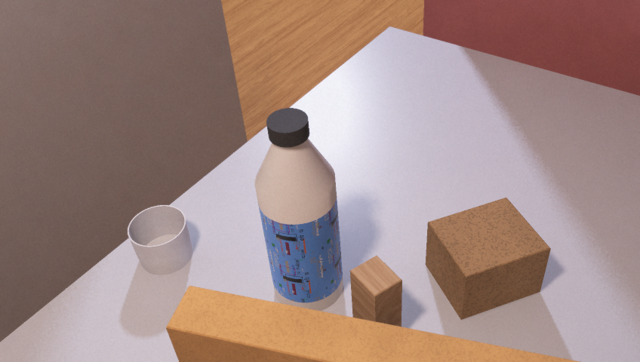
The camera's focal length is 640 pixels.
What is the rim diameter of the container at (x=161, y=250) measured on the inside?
around 0.05 metres

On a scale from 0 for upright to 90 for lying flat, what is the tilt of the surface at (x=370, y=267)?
around 90°

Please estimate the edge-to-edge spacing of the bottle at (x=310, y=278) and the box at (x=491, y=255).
around 0.08 metres

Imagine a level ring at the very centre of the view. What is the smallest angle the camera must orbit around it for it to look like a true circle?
around 48°

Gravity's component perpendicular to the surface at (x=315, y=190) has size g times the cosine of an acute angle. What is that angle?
around 64°

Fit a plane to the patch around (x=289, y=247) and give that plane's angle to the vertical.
around 0°

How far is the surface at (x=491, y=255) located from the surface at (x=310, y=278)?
around 0.15 metres

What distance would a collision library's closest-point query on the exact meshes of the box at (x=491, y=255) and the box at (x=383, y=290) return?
around 0.05 metres

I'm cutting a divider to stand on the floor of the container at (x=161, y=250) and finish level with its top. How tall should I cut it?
around 0.04 metres

